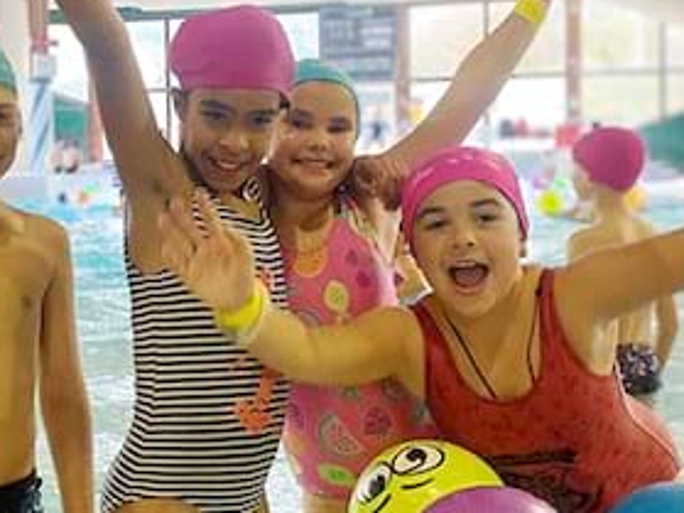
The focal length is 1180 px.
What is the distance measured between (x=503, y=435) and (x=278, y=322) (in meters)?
0.46

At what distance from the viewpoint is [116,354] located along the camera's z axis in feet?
20.1

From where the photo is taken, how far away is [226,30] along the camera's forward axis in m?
2.00

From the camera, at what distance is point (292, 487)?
3.86 m

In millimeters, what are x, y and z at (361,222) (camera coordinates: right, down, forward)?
(36, -69, 2360)

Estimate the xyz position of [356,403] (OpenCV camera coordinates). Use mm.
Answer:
(25, 282, 2299)

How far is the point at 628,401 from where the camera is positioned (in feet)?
7.51

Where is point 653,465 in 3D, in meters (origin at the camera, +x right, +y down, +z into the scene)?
(0.56, 0.38, 2.24)

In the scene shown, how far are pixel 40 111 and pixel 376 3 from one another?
10.6m

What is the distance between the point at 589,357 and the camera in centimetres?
211

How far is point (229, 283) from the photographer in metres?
1.87

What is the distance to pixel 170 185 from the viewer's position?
80.9 inches

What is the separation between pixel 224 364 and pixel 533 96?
20.4 meters

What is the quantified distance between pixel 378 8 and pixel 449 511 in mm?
19205

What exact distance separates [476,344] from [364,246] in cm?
33

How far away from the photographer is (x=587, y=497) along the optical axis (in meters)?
2.21

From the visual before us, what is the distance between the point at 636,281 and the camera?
2.06 metres

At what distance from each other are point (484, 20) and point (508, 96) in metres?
1.75
